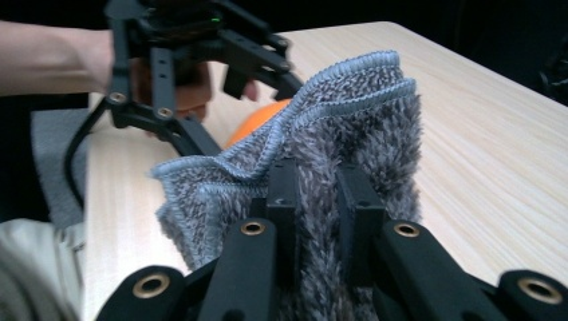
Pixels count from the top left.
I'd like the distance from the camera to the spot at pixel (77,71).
24.2 cm
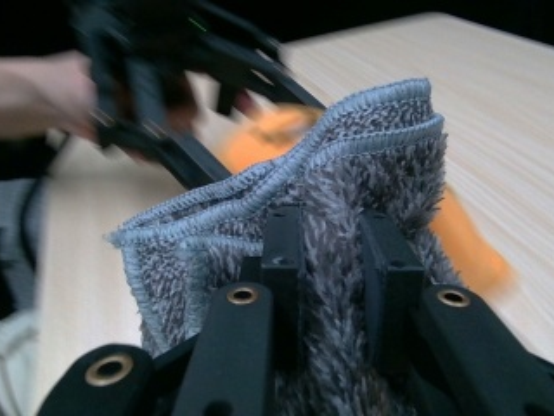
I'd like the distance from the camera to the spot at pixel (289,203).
9.8 cm
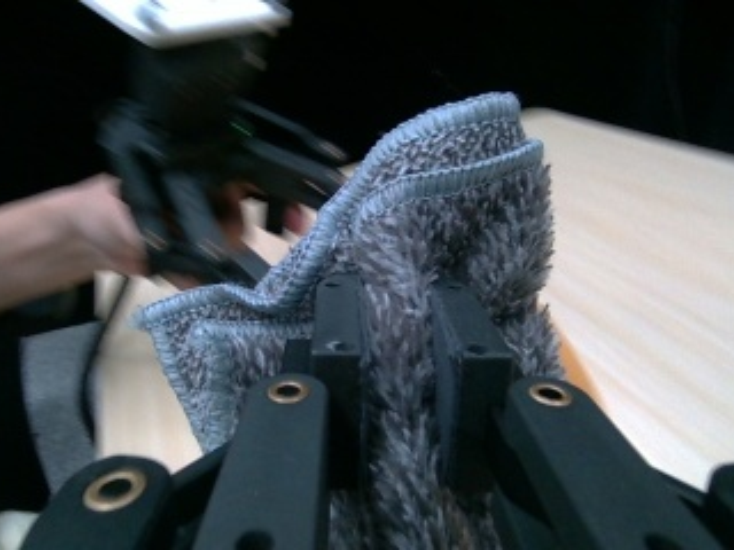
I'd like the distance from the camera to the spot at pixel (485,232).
10.1 cm
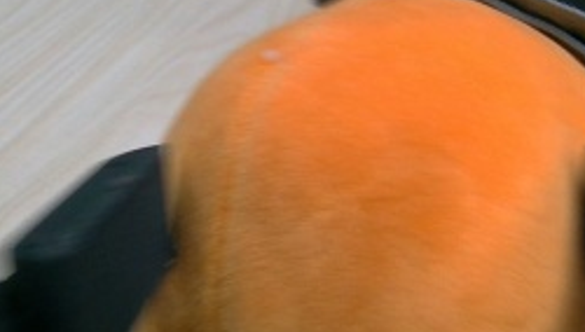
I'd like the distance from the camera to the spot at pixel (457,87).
8.7 cm
